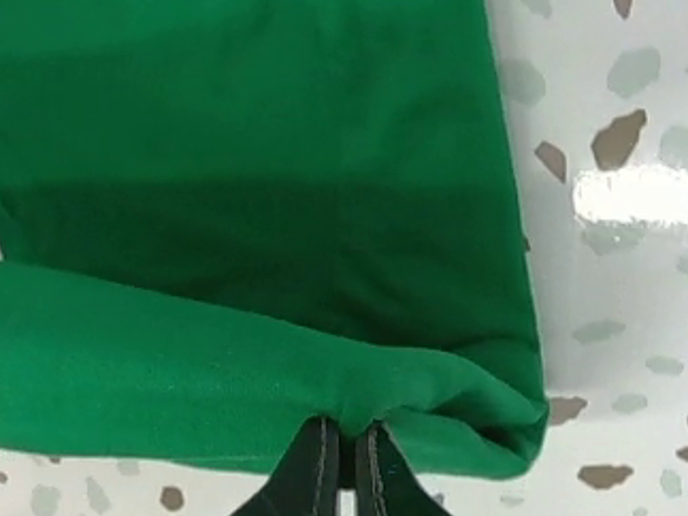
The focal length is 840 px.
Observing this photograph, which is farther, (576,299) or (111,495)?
(111,495)

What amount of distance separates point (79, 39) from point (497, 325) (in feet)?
0.563

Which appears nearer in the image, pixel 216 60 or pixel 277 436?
pixel 277 436

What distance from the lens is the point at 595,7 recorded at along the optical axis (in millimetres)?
238

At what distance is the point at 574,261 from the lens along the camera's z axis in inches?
10.51

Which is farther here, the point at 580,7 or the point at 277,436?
the point at 580,7

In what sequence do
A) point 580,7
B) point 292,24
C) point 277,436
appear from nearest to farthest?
1. point 277,436
2. point 580,7
3. point 292,24

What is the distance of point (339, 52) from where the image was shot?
262 millimetres

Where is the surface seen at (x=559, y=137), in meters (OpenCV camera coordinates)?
(0.065, -0.036, 0.255)

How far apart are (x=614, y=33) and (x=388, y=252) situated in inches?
3.77

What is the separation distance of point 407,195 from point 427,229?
0.50 inches

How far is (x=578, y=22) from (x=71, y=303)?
15.7cm

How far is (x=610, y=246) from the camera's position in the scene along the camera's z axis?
0.261 m

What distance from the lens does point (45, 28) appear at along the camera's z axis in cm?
29.7

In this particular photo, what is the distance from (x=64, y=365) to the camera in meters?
0.181

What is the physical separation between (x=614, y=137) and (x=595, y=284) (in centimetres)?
4.8

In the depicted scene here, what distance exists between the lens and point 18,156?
32.4 centimetres

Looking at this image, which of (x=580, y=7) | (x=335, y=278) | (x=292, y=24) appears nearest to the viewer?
(x=580, y=7)

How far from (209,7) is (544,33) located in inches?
4.11

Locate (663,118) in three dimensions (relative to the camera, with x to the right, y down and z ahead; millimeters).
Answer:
(91, -40, 242)

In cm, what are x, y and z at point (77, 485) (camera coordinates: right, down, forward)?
(-12.9, 11.0, 39.8)

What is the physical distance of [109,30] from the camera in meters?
0.288

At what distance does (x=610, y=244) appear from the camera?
0.856 ft
